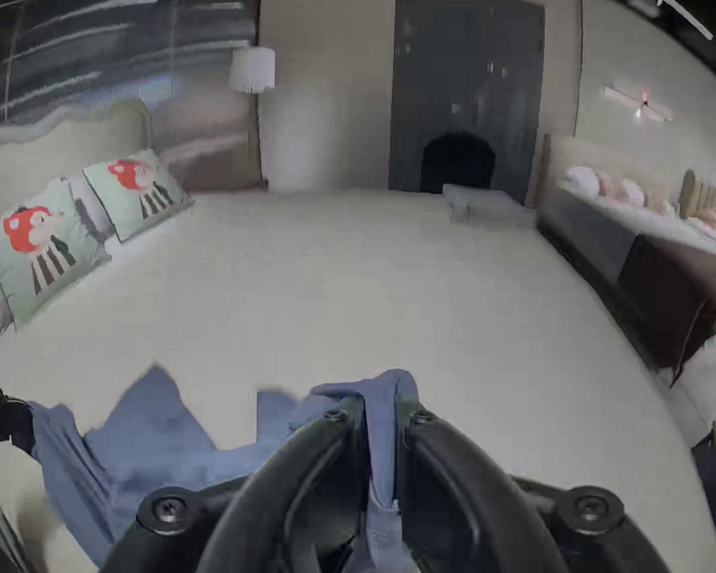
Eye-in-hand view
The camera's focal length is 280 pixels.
What's farther from the viewpoint: pixel x=496, y=91 or pixel x=589, y=379? Format: JSON
Answer: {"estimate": "pixel x=496, y=91"}
Is pixel x=512, y=460 located more distant from the camera compared to pixel x=565, y=185? Format: JSON
Answer: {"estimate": false}
Okay, how far behind pixel x=285, y=430 does pixel x=384, y=66 sit? (Unit: feet) Format: JSON
Answer: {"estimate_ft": 5.7}
5 ft: is pixel x=330, y=164 farther than that from the camera? Format: JSON
Answer: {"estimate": true}
Taking depth into account, what's the distance between pixel x=589, y=379 and pixel x=330, y=164? (Unit: feet) Format: JSON
Answer: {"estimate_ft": 9.1}
How much distance lies between pixel x=384, y=66 and pixel x=496, y=91, point to point? (Unit: feet) Format: JSON
Answer: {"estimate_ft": 3.5}
